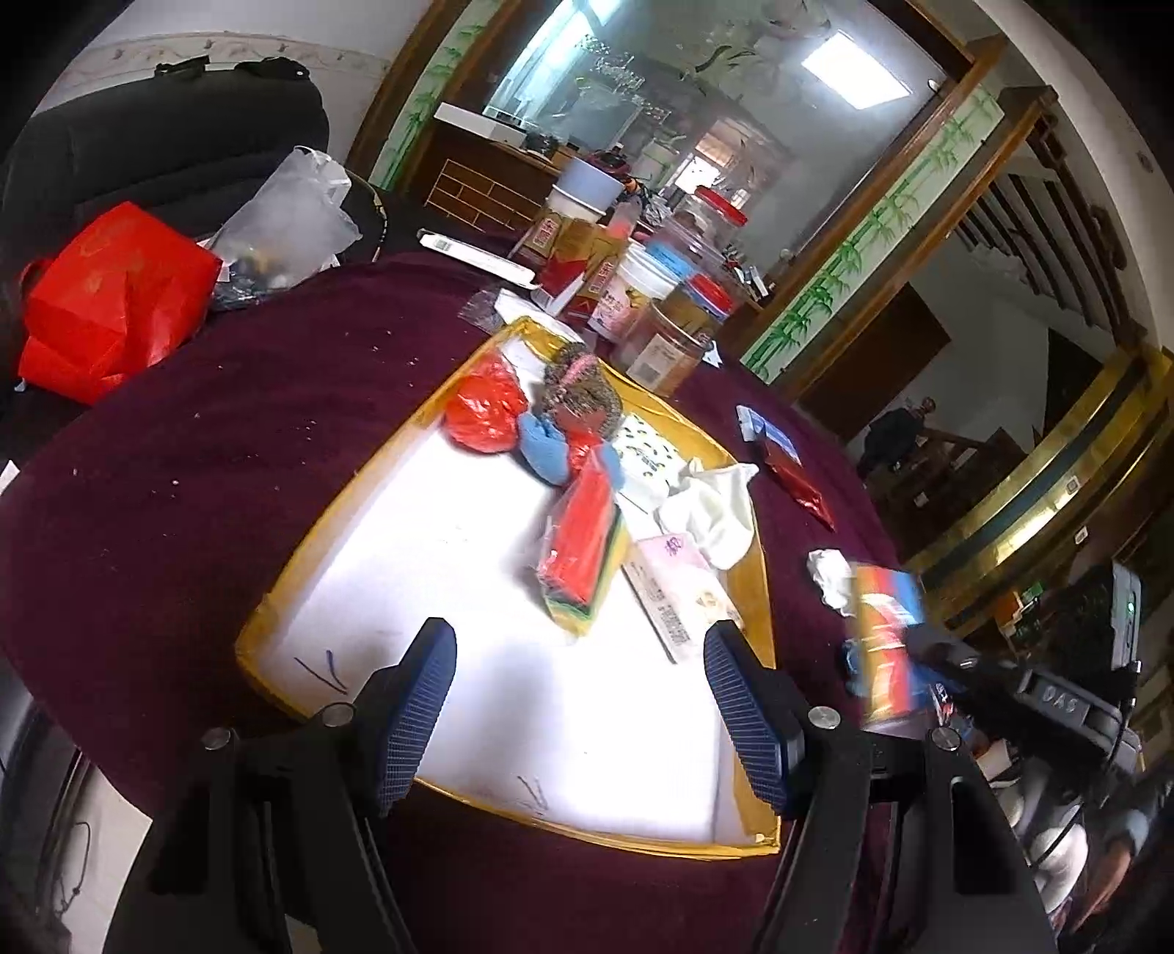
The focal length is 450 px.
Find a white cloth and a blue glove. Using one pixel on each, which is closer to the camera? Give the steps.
White cloth: pixel (716, 511), depth ≈ 31.8 cm
Blue glove: pixel (547, 448), depth ≈ 26.0 cm
Depths: 26.0 < 31.8
Answer: blue glove
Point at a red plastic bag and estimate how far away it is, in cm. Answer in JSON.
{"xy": [485, 408], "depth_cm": 24.4}
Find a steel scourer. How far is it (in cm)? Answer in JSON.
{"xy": [580, 390], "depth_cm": 30.3}
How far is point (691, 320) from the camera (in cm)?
40.6
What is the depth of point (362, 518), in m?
0.191
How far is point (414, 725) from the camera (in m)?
0.083
